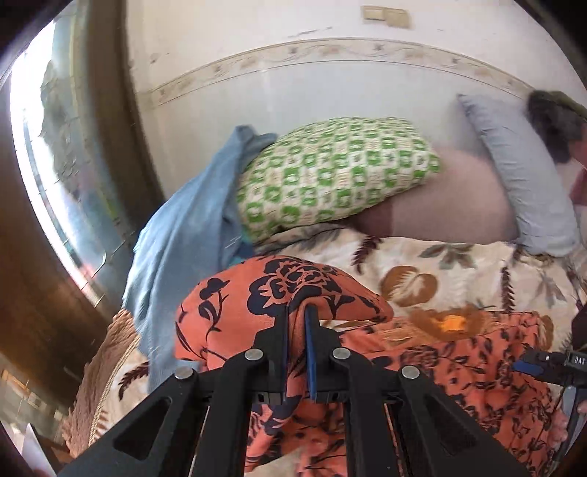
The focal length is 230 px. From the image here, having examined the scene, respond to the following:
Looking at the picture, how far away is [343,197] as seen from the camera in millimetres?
467

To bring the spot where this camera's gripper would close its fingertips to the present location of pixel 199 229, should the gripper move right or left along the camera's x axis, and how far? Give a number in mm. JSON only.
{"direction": "left", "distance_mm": 190}

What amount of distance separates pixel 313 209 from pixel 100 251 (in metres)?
0.81

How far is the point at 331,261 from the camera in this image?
1.598 ft

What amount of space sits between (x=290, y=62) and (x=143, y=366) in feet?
3.18

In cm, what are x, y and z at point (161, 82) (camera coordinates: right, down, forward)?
(-58.8, -76.5, 66.6)

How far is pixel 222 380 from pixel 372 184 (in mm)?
481

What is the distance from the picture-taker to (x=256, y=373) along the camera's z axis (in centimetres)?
7.2

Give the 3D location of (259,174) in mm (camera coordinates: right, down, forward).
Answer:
(-76, -180, 495)

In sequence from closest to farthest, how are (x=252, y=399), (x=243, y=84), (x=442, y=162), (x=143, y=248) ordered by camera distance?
(x=252, y=399)
(x=143, y=248)
(x=442, y=162)
(x=243, y=84)

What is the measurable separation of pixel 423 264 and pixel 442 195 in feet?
0.69

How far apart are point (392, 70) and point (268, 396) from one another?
0.90m

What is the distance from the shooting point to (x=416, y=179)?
1.475 feet

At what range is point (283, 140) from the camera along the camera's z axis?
585 millimetres

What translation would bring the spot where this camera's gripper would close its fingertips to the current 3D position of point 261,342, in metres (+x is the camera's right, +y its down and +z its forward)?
(-0.013, 0.001, -0.045)

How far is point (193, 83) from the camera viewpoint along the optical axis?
673 mm

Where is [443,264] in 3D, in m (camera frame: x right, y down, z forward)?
(0.353, 0.029, 0.441)

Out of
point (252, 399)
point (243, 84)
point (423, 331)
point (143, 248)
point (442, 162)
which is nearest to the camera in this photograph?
point (252, 399)

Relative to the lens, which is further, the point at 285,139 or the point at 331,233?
the point at 285,139

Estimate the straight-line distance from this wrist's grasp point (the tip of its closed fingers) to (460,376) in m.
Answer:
0.30

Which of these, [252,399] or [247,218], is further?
[247,218]

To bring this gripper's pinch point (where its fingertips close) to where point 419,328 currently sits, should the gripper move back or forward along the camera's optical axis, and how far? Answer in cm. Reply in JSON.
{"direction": "forward", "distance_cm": 18.1}

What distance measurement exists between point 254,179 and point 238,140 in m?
0.13

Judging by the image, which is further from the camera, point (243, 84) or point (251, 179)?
point (243, 84)

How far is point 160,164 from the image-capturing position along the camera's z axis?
0.90 m

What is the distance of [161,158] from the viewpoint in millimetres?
893

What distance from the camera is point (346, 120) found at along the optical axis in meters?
0.59
